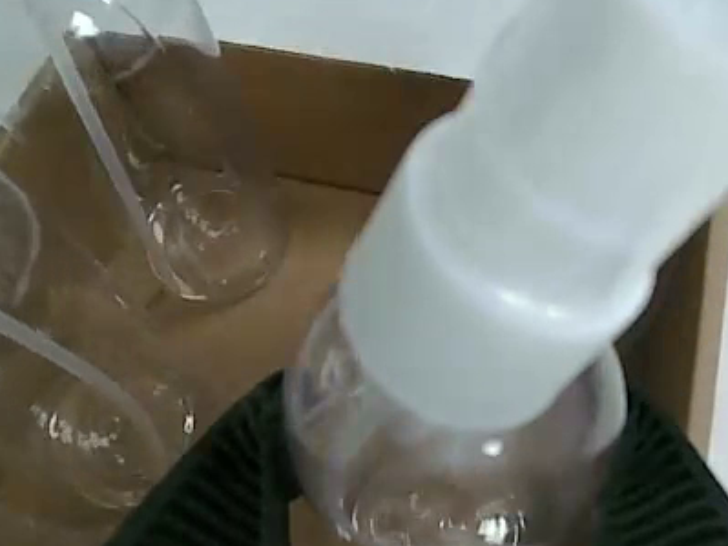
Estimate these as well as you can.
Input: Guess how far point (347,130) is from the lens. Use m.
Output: 0.209 m
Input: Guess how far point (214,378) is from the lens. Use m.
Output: 0.213 m
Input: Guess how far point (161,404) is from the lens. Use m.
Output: 0.206 m
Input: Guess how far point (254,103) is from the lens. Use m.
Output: 0.207 m
